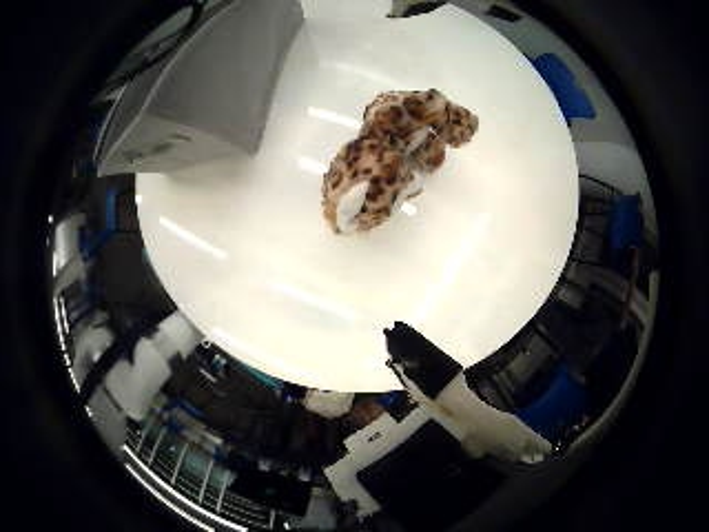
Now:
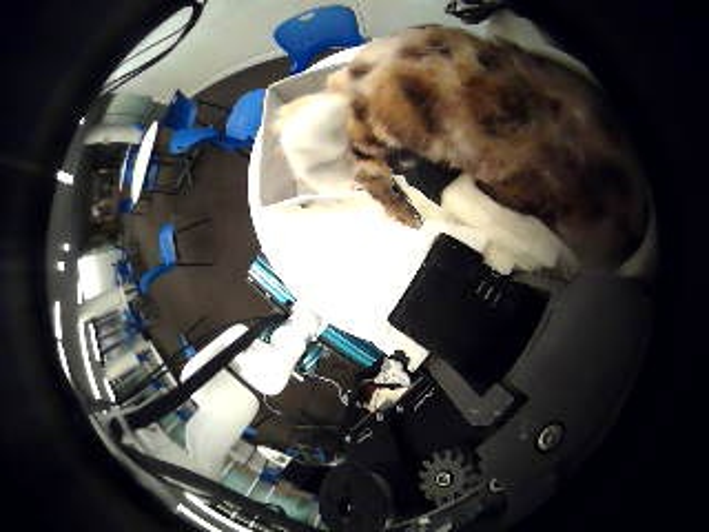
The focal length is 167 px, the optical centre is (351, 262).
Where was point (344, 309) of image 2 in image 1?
[219, 326]
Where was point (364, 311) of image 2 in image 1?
[244, 335]
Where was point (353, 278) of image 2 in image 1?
[222, 283]
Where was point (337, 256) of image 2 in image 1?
[200, 244]
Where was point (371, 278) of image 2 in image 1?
[245, 288]
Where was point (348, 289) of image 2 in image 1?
[218, 299]
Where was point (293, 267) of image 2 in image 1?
[161, 254]
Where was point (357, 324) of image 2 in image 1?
[240, 349]
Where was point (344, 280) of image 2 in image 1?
[211, 285]
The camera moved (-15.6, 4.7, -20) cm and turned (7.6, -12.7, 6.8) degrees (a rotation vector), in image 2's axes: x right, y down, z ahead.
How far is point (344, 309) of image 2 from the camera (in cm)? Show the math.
In image 1: (219, 326)
Lens distortion: too large to triangulate
Estimated depth ≈ 48.6 cm
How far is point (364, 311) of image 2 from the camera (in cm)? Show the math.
In image 1: (244, 335)
Lens distortion: too large to triangulate
Estimated depth ≈ 47.5 cm
